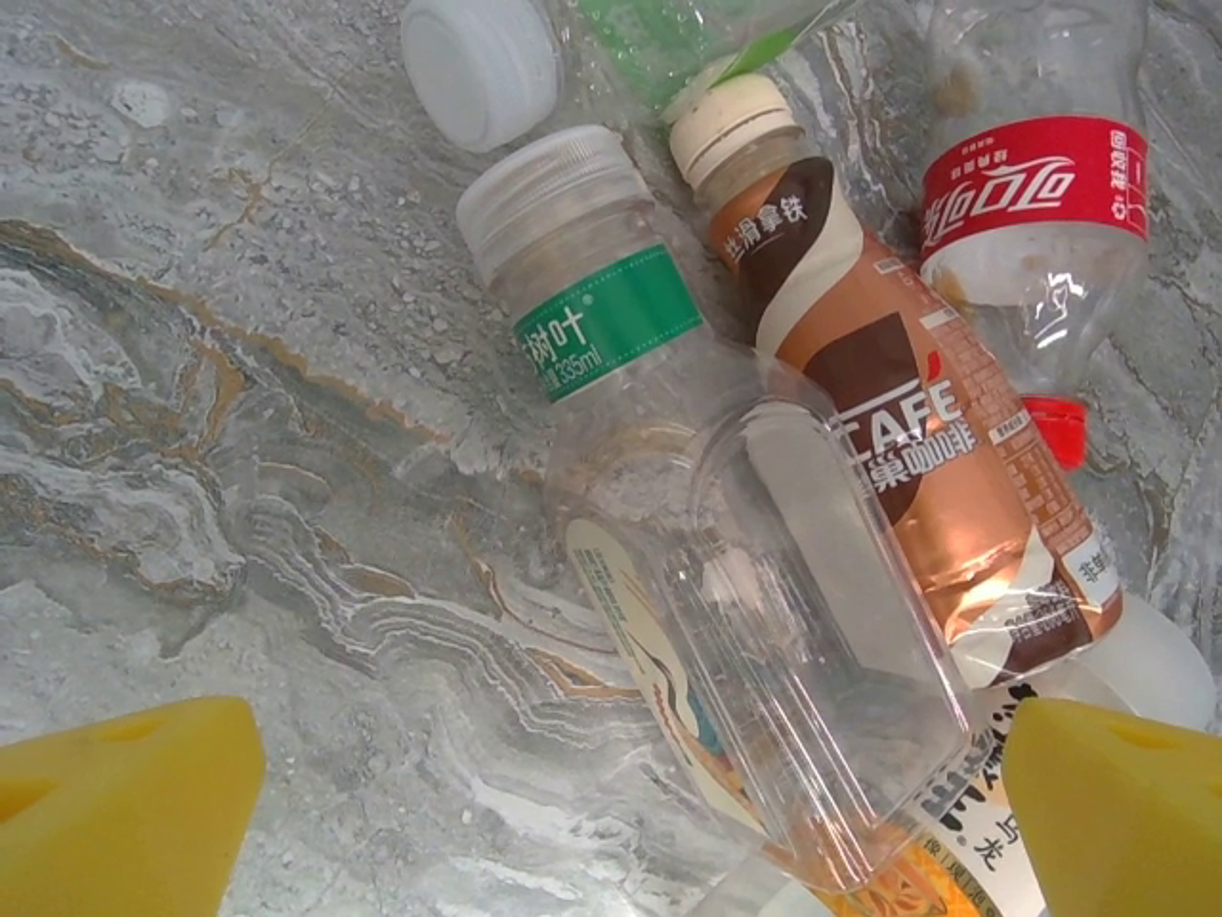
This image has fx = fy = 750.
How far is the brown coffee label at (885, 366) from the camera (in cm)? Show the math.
Physical size ~ 13.4 cm
Endpoints: (768, 178), (1065, 655)
Apparent size = sqrt((1065 - 768)**2 + (655 - 178)**2) = 562 px
Distance from the camera = focal length * physical size / apparent size = 750 * 13.4 / 562 = 17.9 cm
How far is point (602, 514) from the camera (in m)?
0.15
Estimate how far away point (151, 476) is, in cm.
15.2
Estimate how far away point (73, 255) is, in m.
0.15
